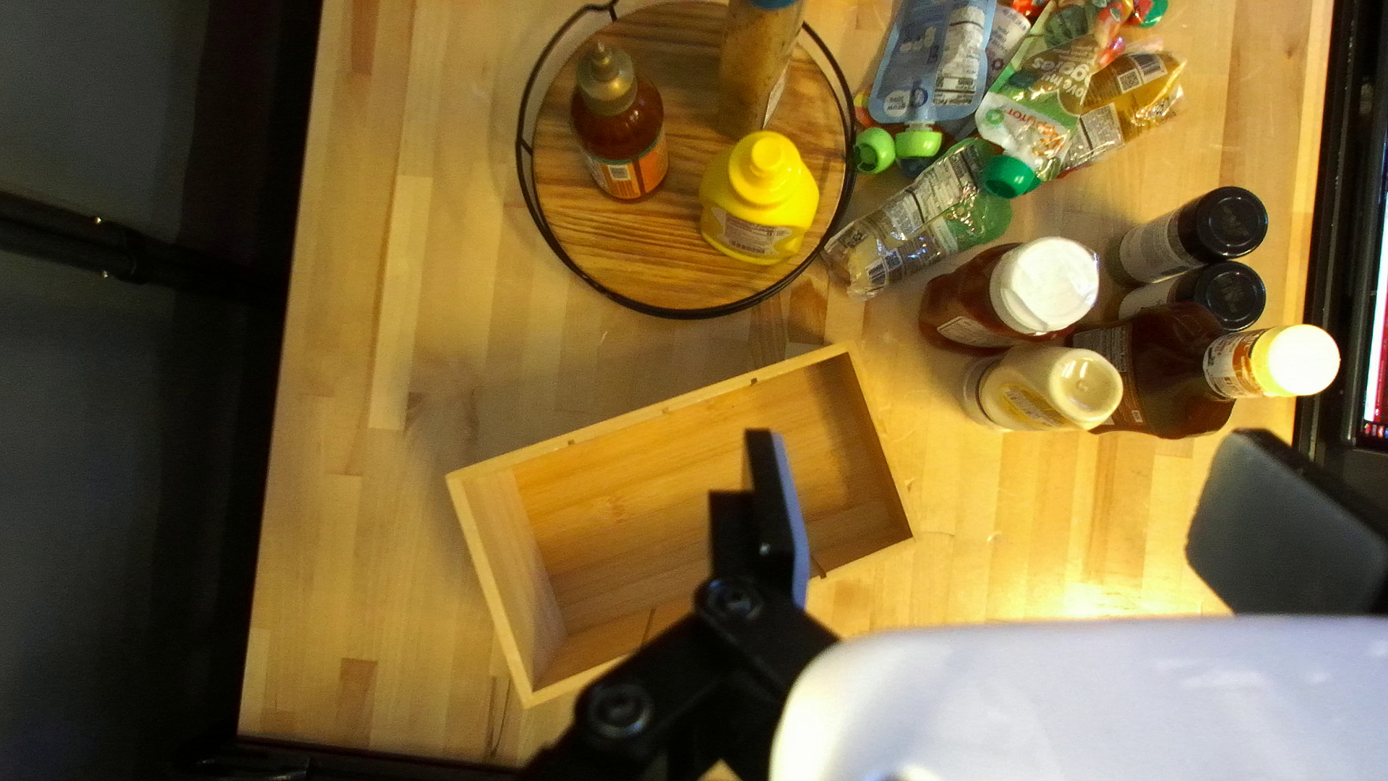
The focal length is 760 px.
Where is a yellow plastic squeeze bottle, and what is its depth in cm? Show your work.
Position in the image: (759, 191)
Opposite edges: (704, 171), (811, 221)
Size in the image = √((811 − 704)² + (221 − 171)²) = 118 px
True size ≈ 6.9 cm
Depth = focal length × true size ÷ size in the image = 760 × 6.9 ÷ 118 = 44.4 cm
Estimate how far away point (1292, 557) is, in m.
0.127
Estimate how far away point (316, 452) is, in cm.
57.9
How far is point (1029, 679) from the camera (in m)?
0.075
